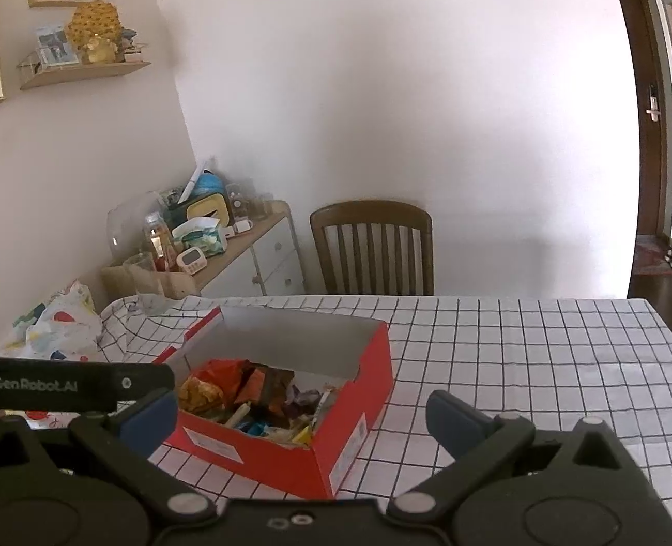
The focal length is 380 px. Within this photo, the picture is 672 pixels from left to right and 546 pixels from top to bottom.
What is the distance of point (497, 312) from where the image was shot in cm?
61.2

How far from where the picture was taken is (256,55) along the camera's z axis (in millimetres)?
1139

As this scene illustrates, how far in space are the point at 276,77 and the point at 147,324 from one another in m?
0.896

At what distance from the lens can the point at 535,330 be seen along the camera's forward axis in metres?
0.547

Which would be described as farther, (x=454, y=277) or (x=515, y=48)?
(x=454, y=277)

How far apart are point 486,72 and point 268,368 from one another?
3.408 feet

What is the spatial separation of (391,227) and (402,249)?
0.081 metres

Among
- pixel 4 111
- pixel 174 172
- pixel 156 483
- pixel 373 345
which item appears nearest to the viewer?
pixel 156 483

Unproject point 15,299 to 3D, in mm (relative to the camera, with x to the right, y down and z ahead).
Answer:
(-761, 47, 684)

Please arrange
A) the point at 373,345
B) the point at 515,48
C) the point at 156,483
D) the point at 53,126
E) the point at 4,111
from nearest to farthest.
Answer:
the point at 156,483
the point at 373,345
the point at 4,111
the point at 53,126
the point at 515,48

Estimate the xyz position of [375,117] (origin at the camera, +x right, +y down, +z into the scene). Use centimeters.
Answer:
(13.1, -49.3, 115.1)

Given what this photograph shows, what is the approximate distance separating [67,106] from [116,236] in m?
0.421

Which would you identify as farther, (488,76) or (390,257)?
(390,257)

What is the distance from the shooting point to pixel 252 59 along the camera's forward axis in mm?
1151

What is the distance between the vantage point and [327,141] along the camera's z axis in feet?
4.035

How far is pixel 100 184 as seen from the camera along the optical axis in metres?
0.951

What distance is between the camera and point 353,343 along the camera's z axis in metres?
0.495

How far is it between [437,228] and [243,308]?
0.867 m

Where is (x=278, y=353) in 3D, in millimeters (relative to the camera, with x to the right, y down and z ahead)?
(-85, 121, 563)

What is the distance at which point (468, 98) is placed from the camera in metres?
1.038

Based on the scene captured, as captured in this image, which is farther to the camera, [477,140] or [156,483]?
[477,140]

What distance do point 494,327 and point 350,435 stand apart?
0.322 meters

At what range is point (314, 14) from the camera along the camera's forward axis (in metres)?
1.033
